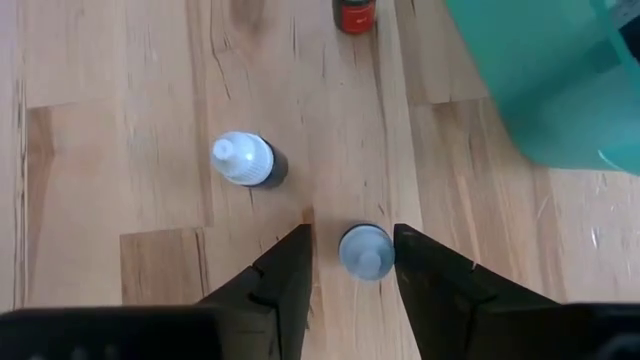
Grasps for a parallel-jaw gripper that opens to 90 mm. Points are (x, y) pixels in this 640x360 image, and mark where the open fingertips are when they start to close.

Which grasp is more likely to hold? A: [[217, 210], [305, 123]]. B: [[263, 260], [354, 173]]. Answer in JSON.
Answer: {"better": "A", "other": "misses"}

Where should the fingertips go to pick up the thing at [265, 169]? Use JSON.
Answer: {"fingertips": [[217, 107], [308, 230]]}

